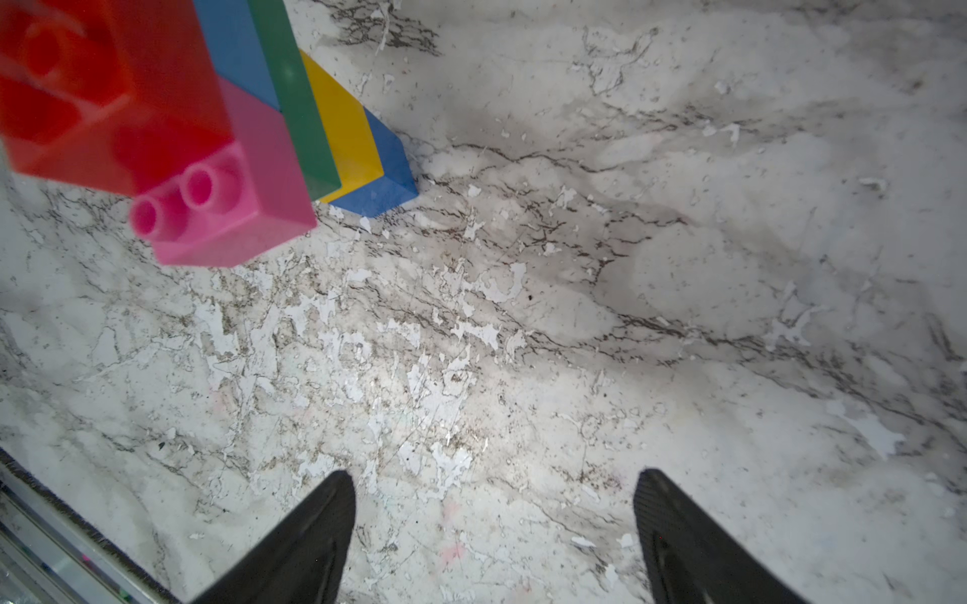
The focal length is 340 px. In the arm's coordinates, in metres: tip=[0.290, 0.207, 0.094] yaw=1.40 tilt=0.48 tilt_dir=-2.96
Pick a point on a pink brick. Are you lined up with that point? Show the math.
Pink brick: at (236, 204)
Going straight down, the gripper lands at: (516, 398)
Offset right in the image ~ -0.045 m
Offset up in the image ~ 0.068 m
Image right, in the arm's axes = (cos(yaw), sin(yaw)) = (cos(1.40), sin(1.40)) = (0.170, 0.985)
Image up, in the arm's axes = (-sin(yaw), cos(yaw)) = (-0.985, 0.170)
Move = offset right * image right + offset up * image up = -0.045 * (0.170, 0.985) + 0.068 * (-0.985, 0.170) = (-0.075, -0.033) m
Target = tip + move = (0.290, 0.207) + (-0.075, -0.033) = (0.215, 0.174) m
Distance to move = sqrt((-0.075)**2 + (-0.033)**2) = 0.082 m
Lined up (within 0.02 m)? 0.082 >= 0.02, so no
